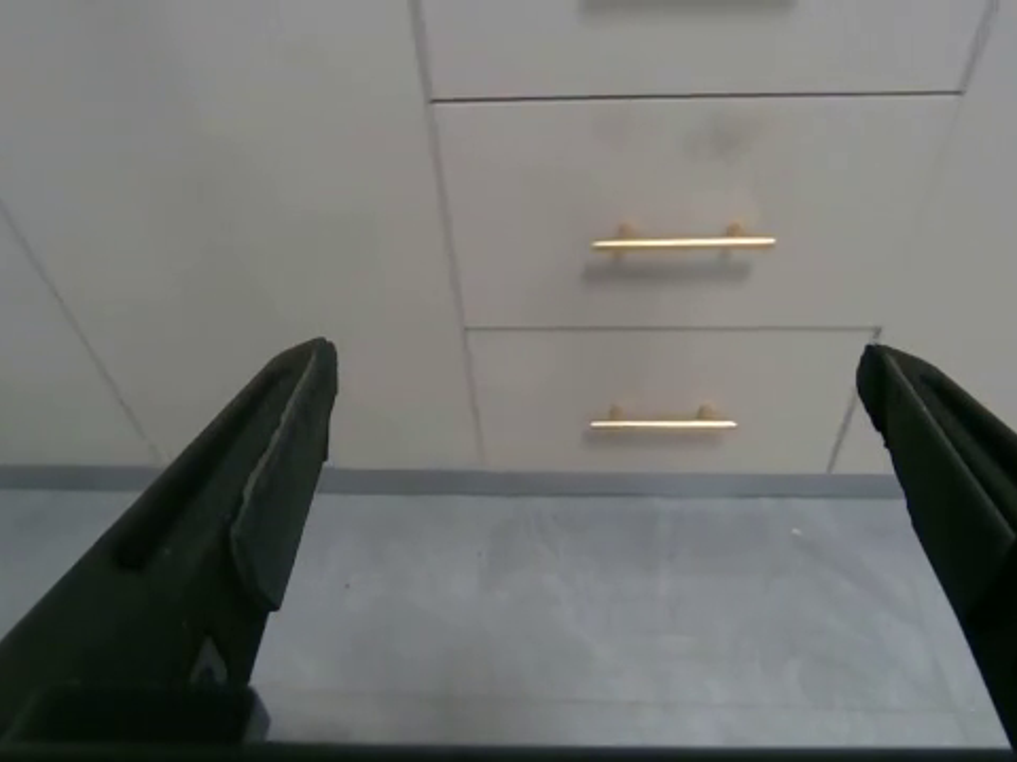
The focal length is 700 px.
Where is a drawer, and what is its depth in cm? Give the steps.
Pixel: (774, 377)
Edges: (477, 401), (848, 401)
Size in pixels = 848 - 477 = 371 px
Physical size ≈ 38.5 cm
Distance = focal length · physical size / size in pixels = 700 · 38.5 / 371 = 72.6 cm
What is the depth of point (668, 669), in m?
0.736
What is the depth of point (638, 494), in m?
0.902
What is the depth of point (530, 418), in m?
0.752
